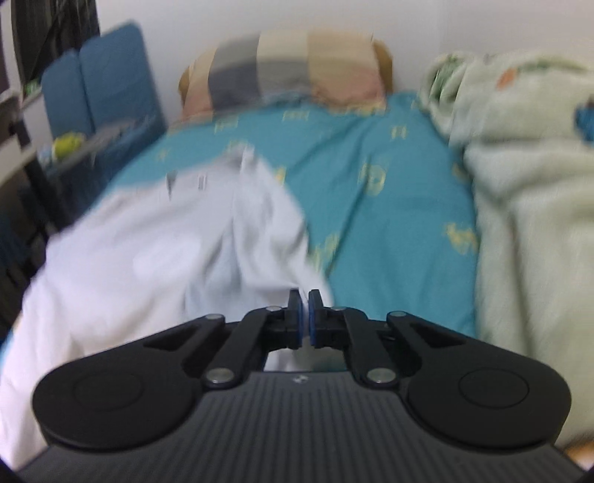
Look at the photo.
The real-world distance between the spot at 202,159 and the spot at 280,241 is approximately thirty-five centimetres.
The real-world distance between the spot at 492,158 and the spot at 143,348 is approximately thirty-two centimetres.
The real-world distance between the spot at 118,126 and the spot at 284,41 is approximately seventy-six centimetres.
